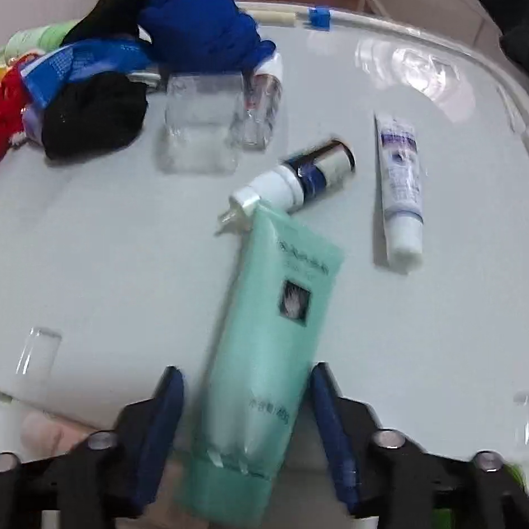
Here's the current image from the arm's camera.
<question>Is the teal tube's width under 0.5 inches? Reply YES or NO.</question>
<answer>NO</answer>
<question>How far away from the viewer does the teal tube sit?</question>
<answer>4.4 inches</answer>
